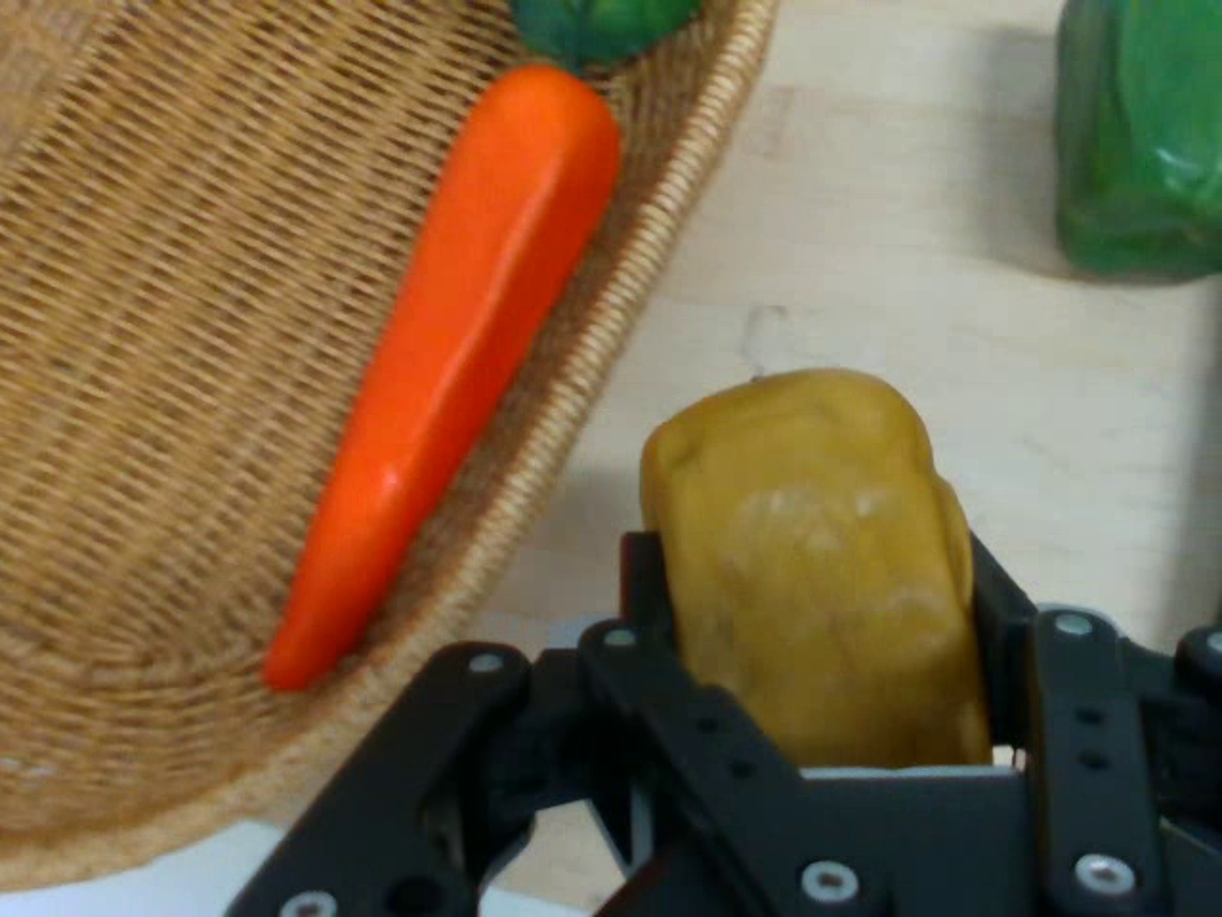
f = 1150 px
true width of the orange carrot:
3.4 cm
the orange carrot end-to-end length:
16.5 cm
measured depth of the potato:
16.6 cm
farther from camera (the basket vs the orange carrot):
The basket
